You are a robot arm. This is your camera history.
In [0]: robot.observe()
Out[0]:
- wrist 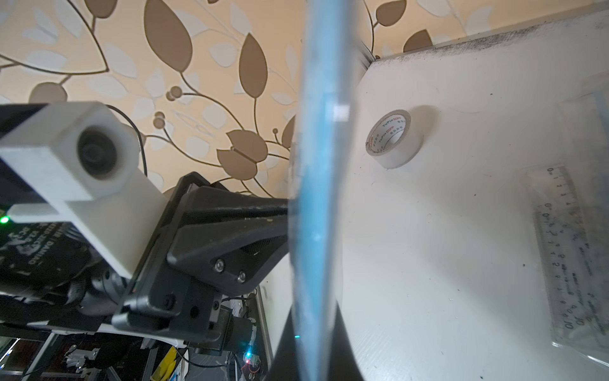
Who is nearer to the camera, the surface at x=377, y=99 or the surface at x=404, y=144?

surface at x=404, y=144

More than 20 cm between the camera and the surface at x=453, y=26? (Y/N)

Y.

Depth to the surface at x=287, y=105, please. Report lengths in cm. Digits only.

69.3

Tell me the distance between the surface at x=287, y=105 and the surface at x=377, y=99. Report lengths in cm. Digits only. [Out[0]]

29.2

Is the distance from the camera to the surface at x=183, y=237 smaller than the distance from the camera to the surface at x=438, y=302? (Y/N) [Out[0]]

Y.

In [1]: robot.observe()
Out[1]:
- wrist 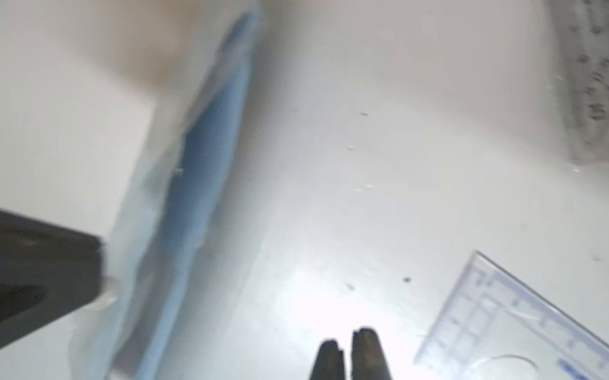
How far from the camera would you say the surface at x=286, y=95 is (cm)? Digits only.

20.1

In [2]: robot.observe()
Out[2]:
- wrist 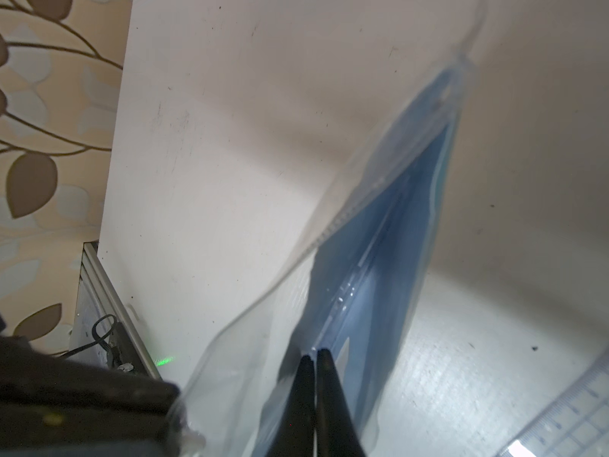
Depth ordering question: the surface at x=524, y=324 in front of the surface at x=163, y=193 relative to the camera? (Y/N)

Y.

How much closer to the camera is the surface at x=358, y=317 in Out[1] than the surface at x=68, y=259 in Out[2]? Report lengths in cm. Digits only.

34.0

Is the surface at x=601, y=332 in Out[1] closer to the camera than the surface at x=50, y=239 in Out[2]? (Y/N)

Y.

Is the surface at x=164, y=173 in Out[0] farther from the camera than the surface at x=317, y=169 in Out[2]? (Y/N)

Y.

